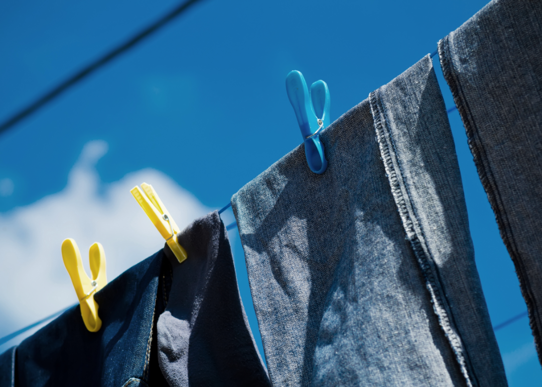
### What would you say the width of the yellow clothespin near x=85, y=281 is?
My estimate is 0.029 meters.

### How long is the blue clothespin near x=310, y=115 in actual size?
About 0.069 meters, I think.

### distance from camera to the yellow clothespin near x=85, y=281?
Close to 0.517 meters.

